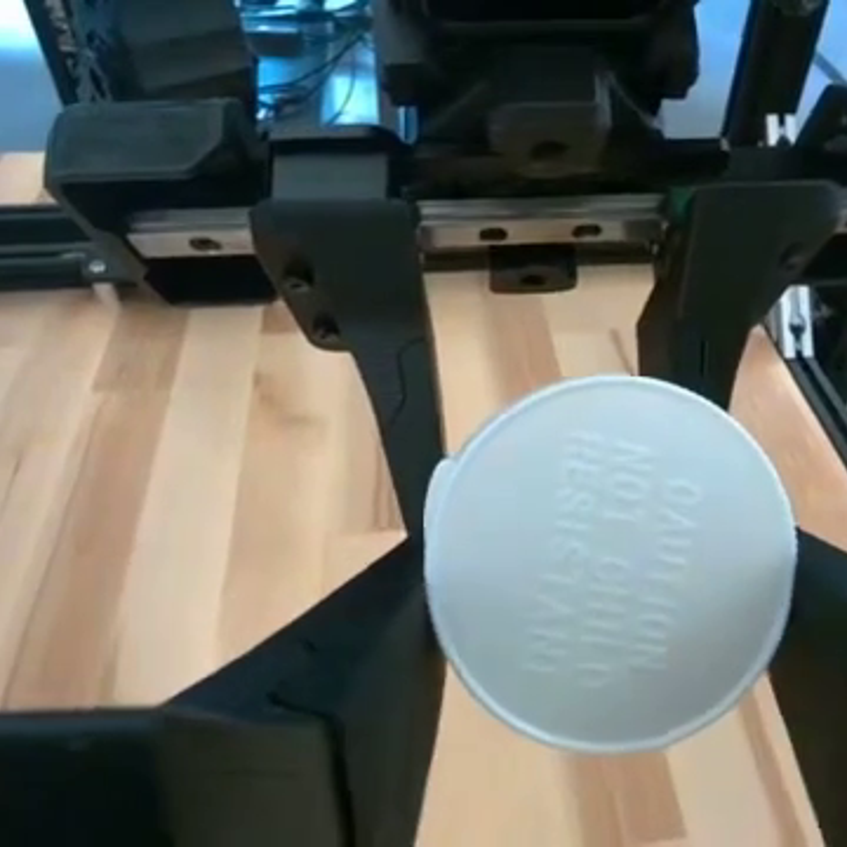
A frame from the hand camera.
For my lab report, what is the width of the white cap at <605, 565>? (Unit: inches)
1.7
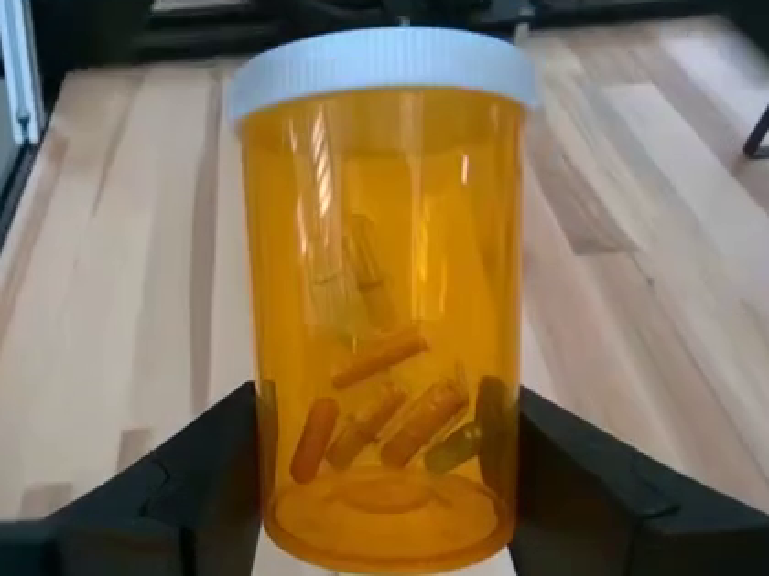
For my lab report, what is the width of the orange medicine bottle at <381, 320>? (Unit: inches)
1.4
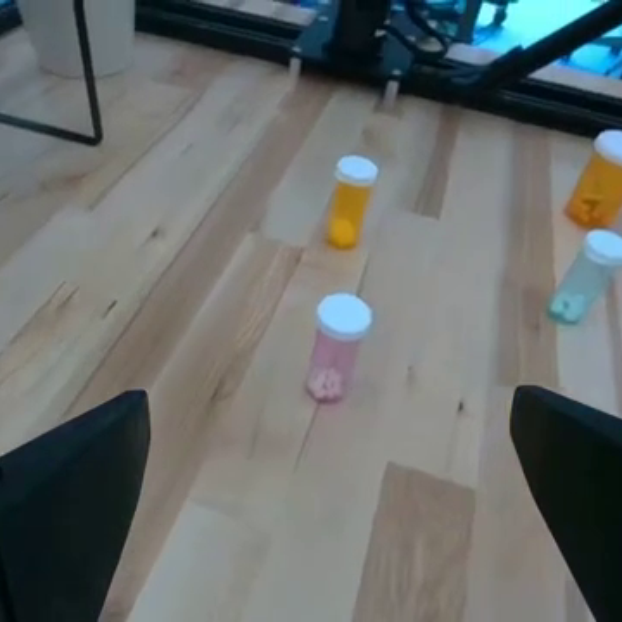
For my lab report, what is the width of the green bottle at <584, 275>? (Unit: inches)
1.0
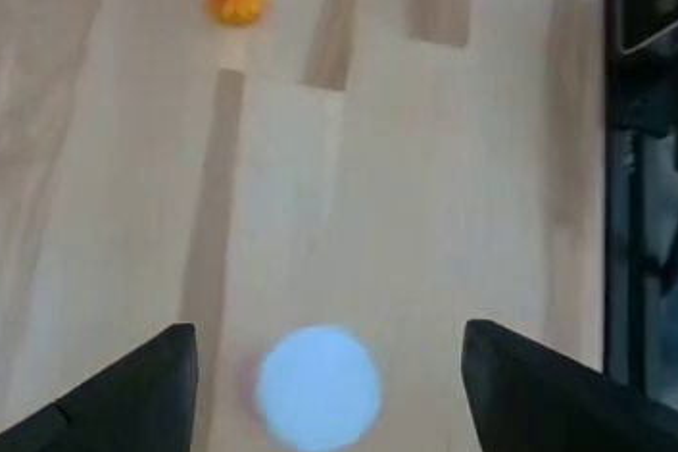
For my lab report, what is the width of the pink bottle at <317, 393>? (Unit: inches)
1.1
